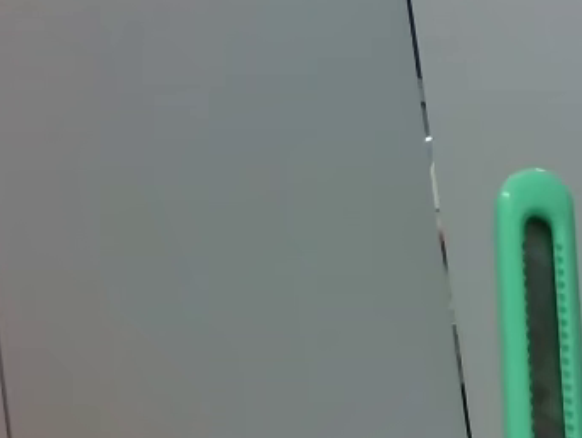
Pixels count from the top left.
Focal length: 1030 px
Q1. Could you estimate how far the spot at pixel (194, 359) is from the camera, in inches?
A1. Approx. 22.5 in

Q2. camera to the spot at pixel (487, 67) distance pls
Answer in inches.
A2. Approx. 30.9 in

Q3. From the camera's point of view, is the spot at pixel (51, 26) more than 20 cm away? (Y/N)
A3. Y

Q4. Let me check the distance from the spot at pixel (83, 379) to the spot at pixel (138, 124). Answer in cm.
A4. Approx. 14.7 cm

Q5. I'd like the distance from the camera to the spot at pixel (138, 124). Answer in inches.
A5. Approx. 22.6 in

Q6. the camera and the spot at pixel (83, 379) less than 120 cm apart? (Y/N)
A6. Y

